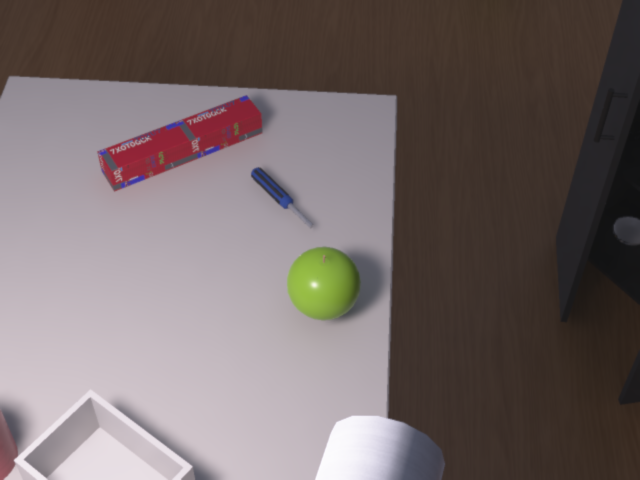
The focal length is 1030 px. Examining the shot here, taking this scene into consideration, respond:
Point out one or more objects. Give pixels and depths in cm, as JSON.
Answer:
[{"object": "box", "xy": [180, 142], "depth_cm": 129.0}]

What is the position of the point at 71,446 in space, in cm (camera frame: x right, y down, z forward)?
(-25.1, 20.9, 104.0)

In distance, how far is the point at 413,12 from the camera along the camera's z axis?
3006 mm

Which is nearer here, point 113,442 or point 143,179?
point 113,442

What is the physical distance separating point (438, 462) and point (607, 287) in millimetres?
1850

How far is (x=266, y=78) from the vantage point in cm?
281.5

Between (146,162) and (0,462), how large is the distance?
0.42 meters

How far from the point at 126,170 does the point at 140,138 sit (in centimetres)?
5.0

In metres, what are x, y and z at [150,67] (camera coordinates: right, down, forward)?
(-0.468, -0.476, 2.841)

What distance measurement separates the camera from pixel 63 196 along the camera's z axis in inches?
50.41

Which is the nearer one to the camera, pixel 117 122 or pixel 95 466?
pixel 95 466

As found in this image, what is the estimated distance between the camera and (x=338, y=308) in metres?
1.12

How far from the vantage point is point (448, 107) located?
274.4 centimetres

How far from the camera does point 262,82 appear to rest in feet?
9.20

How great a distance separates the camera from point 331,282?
110.8 centimetres

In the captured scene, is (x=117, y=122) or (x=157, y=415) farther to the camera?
(x=117, y=122)

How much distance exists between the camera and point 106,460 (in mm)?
1043

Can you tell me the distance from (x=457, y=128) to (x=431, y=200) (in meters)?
0.27
